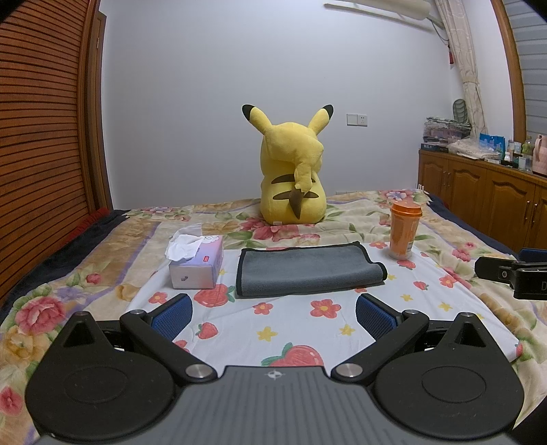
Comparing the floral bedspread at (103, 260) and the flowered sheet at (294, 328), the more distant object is the floral bedspread.
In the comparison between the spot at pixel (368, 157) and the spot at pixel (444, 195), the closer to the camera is the spot at pixel (444, 195).
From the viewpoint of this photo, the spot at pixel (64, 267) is 0.48 m away.
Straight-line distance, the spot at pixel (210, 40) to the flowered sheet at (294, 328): 1.90 m.
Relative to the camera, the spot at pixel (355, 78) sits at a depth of 1.57 m.
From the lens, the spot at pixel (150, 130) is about 1.57 m away.
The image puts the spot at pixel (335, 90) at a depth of 1.60 m.
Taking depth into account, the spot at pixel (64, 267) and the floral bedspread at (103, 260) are 0.12 m apart.
